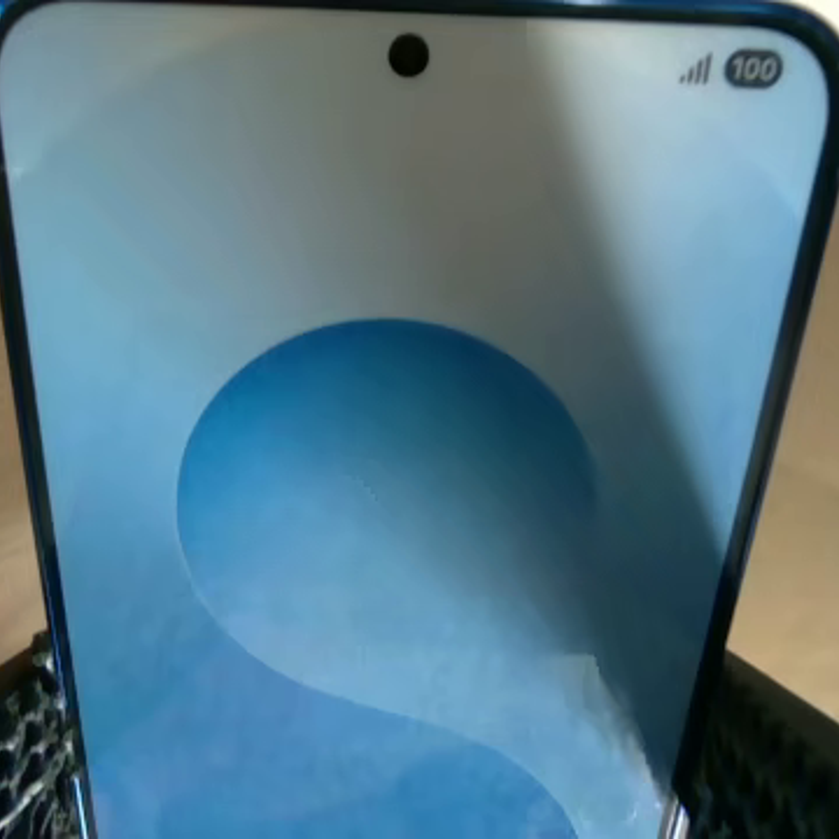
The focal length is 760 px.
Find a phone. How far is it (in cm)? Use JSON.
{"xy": [411, 234], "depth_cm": 7.0}
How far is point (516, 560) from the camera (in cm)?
8.1
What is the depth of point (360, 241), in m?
0.070
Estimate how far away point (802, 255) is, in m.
0.069
